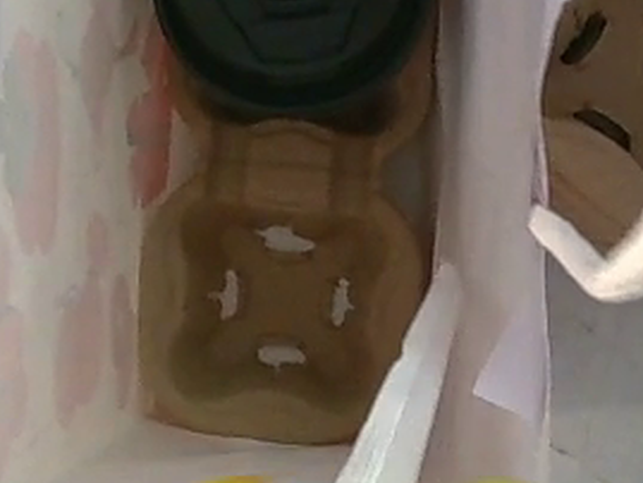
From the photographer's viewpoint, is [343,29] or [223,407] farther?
[223,407]

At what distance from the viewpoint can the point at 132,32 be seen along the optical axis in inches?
13.01

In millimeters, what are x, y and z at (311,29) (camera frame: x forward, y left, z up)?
(278, 3, 64)

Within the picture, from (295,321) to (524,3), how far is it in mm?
246

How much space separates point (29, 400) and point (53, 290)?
0.101 ft

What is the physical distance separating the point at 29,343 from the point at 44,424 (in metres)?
0.028

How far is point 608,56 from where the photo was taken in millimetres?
318

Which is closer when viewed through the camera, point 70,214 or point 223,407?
point 70,214

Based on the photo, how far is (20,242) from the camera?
22.5cm

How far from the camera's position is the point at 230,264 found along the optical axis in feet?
1.328

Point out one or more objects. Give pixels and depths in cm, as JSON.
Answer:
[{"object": "paper bag", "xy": [8, 147], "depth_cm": 21.4}]

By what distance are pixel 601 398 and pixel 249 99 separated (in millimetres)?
220

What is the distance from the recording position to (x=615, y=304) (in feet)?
1.352

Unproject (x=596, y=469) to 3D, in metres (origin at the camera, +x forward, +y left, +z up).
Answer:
(0.409, -0.119, -0.098)

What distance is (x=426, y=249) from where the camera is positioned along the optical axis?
1.280 feet

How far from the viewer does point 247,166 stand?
37.9 cm

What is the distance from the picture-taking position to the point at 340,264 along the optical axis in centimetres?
40.7
